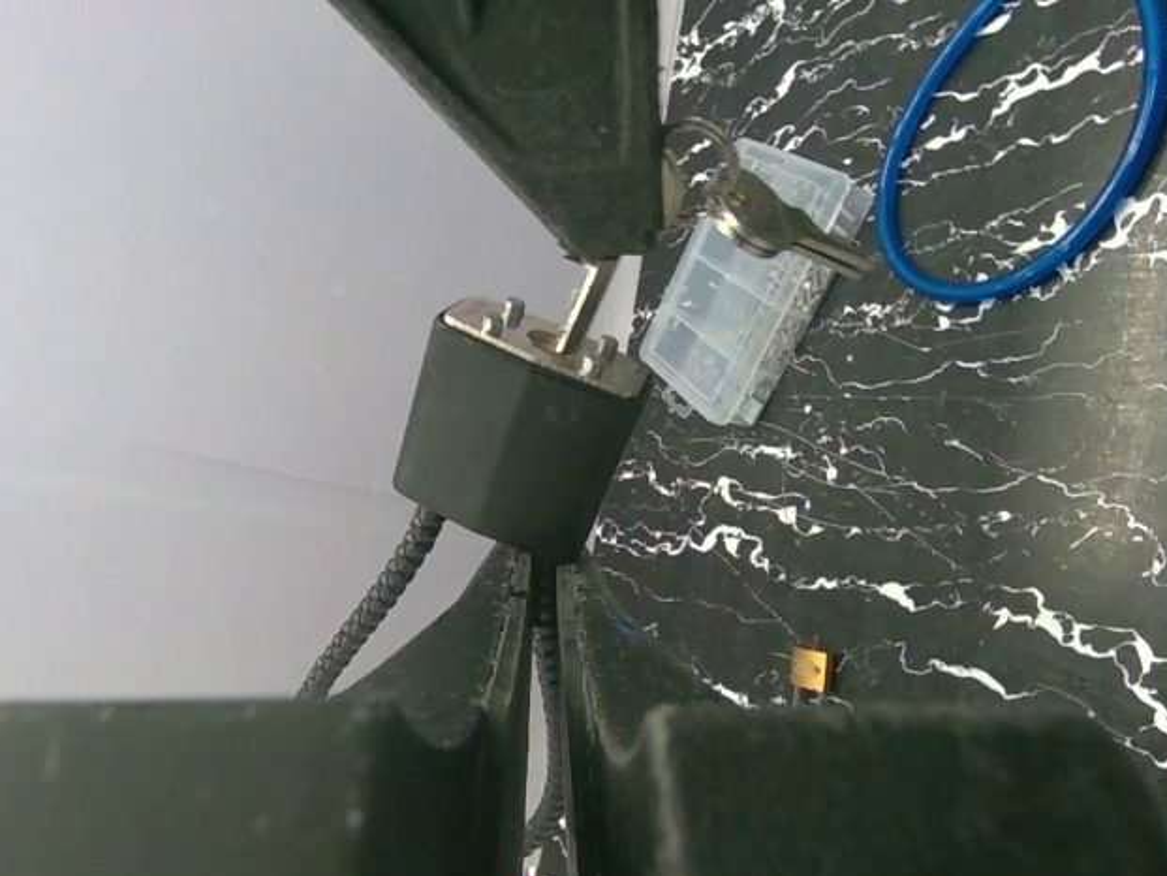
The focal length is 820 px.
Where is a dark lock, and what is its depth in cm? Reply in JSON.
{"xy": [523, 412], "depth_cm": 11.9}
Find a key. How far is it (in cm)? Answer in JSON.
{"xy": [756, 217], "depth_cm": 11.7}
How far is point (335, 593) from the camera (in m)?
0.719
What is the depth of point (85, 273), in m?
0.607
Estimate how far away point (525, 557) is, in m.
0.130
